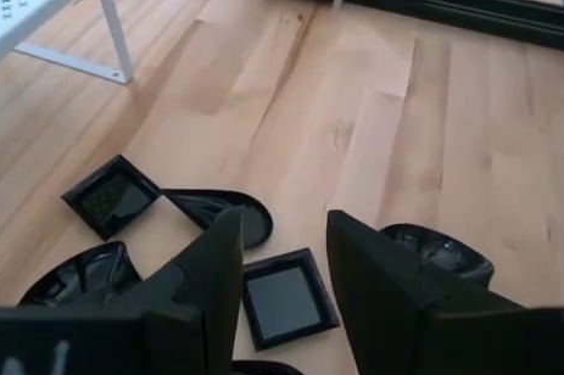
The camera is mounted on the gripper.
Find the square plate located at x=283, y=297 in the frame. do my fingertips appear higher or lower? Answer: Higher
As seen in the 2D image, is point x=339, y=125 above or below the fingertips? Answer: Above
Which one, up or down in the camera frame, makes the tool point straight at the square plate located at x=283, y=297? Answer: Down
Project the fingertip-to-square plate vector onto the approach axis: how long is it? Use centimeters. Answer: Roughly 14.9 centimeters
